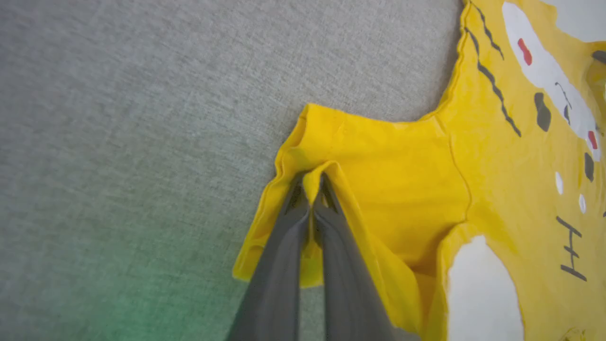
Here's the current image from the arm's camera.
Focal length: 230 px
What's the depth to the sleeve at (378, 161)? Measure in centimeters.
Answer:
about 10.9 centimeters
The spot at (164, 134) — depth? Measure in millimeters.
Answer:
about 77 millimeters
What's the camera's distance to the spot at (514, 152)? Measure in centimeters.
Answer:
about 15.7 centimeters
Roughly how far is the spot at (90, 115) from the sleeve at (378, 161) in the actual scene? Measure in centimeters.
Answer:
about 11.0 centimeters
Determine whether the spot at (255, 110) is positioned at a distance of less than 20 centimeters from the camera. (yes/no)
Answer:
yes
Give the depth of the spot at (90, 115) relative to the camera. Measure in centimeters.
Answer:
about 6.9 centimeters
